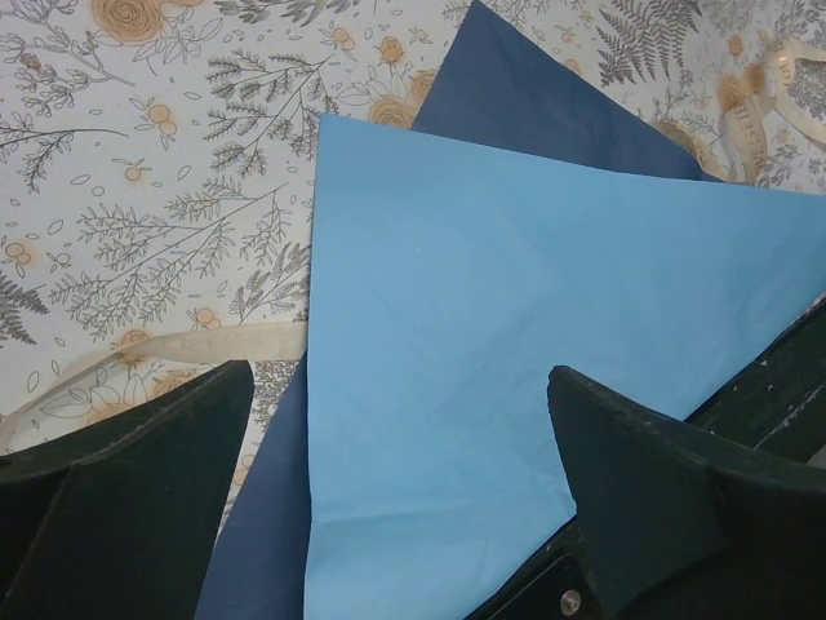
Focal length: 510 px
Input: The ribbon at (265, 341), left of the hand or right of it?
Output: left
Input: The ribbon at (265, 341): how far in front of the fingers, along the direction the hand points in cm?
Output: 11.7cm
